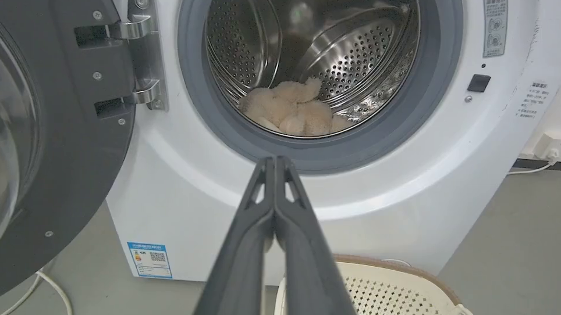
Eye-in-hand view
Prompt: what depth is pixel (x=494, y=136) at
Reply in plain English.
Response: Roughly 386 millimetres.

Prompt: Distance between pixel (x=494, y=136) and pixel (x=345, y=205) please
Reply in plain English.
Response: They're about 236 millimetres apart.

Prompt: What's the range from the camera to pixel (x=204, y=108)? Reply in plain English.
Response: Pixel (x=204, y=108) sits about 397 millimetres away.

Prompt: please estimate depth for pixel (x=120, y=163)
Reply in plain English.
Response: Roughly 356 millimetres from the viewpoint.

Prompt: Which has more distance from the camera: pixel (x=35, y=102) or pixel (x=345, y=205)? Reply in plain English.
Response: Pixel (x=345, y=205) is the more distant one.

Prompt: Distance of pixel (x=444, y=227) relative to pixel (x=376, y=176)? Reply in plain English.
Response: Estimated: 167 millimetres.

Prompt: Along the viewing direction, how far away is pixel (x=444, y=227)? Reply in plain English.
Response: Its depth is about 486 millimetres.

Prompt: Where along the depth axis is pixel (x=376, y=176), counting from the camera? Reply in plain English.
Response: I'd estimate 449 millimetres.

